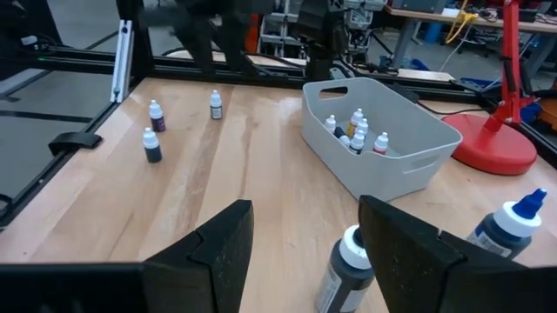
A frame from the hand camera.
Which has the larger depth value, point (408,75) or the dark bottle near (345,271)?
point (408,75)
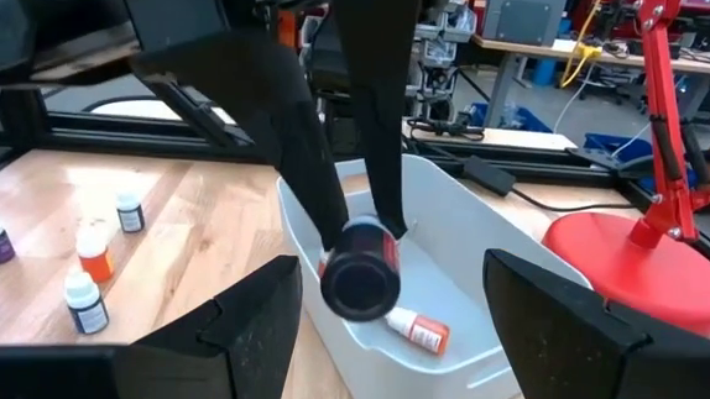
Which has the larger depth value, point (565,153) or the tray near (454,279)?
point (565,153)
